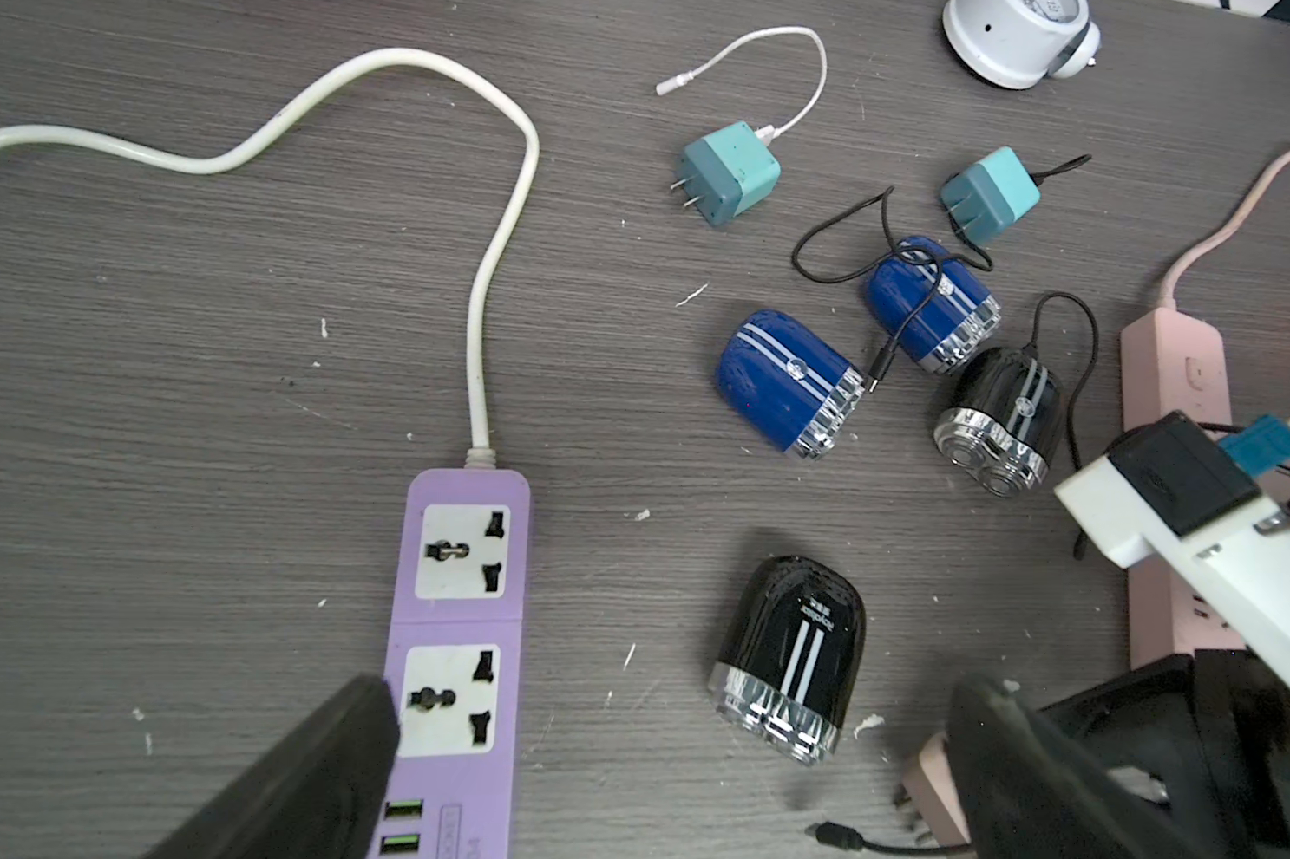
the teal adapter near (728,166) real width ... 53 mm
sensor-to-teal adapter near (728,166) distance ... 328 mm
